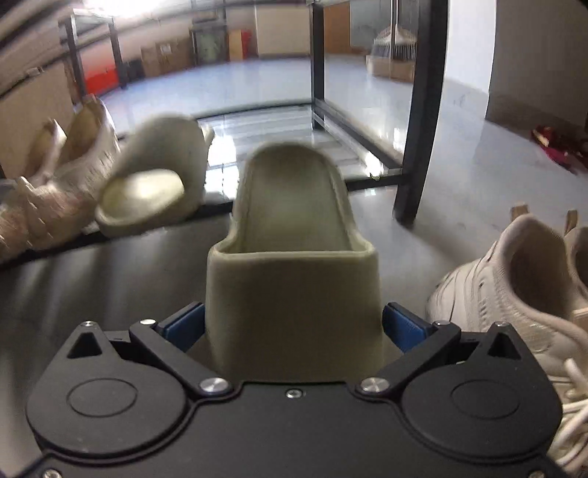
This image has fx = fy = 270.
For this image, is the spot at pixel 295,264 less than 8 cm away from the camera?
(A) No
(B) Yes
A

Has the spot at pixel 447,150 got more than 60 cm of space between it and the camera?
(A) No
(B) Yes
A

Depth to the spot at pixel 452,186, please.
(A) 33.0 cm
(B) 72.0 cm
A

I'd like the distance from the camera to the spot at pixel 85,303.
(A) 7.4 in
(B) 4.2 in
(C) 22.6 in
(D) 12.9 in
A

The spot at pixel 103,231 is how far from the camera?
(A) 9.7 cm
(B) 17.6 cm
B

